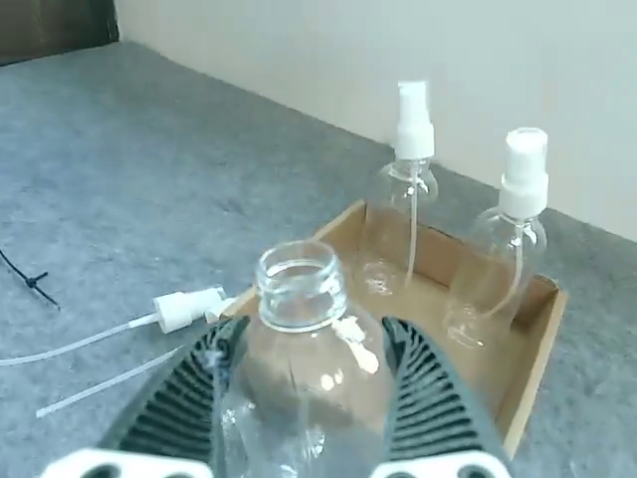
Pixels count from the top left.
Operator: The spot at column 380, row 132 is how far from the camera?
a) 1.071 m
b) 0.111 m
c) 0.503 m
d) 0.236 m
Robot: c
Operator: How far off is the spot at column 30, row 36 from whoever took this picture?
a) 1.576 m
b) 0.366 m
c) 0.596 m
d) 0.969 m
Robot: c
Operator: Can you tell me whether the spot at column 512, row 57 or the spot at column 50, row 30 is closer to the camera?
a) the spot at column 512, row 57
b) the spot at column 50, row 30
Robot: a
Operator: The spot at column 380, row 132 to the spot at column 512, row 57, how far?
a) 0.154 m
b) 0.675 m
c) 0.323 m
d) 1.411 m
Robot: a
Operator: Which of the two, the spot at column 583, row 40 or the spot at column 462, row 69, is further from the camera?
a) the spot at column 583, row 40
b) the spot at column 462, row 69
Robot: b
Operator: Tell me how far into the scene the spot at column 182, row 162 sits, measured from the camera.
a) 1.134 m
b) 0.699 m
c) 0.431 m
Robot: c
